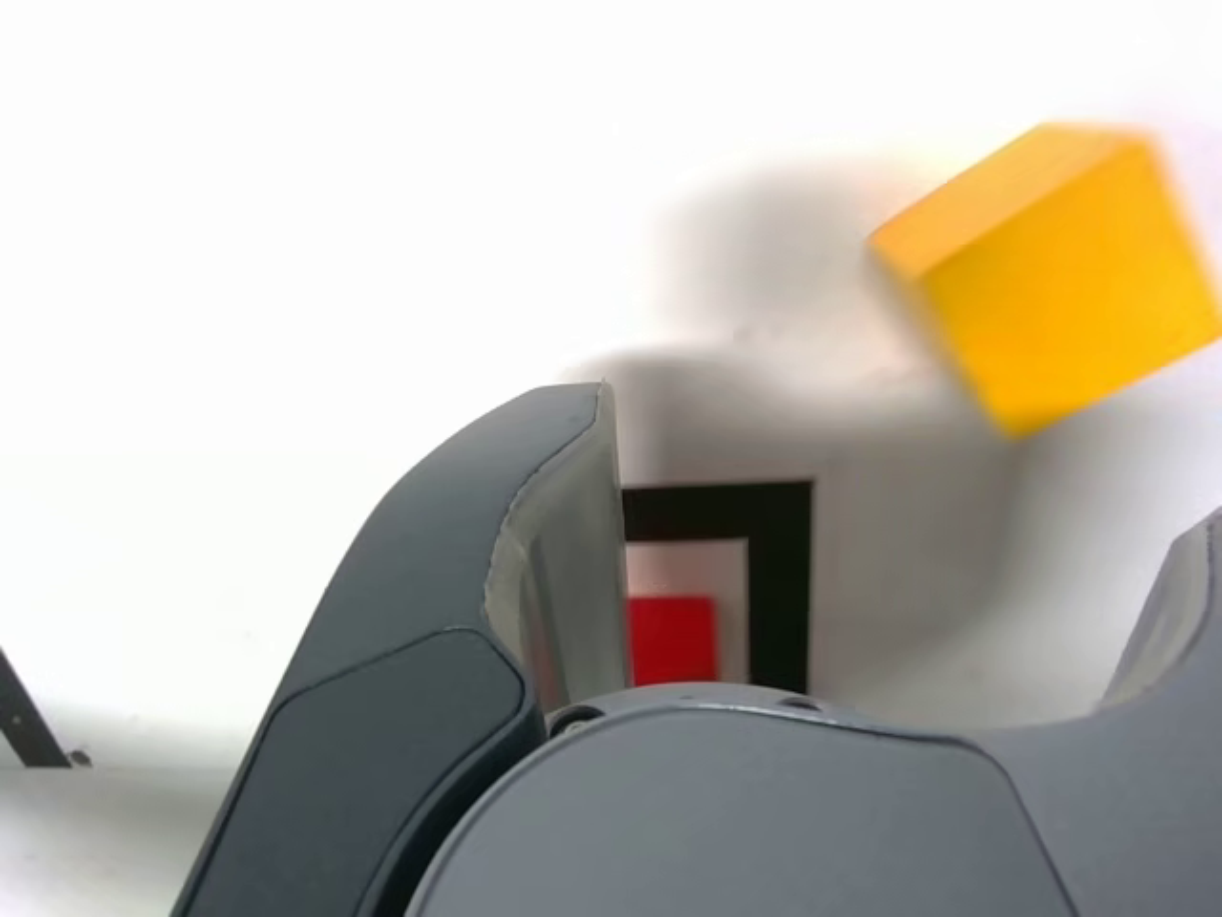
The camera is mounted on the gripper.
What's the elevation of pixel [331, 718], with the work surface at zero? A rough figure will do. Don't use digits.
thirteen centimetres

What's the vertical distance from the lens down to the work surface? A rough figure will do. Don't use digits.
eighteen centimetres

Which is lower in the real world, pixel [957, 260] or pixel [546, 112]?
pixel [546, 112]

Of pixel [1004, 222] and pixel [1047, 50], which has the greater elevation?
pixel [1004, 222]

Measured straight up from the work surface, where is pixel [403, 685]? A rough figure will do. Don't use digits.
twelve centimetres

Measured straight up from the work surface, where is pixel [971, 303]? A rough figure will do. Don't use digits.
four centimetres

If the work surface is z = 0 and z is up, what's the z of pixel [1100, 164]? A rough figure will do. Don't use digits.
four centimetres

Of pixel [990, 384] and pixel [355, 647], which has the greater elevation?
pixel [355, 647]

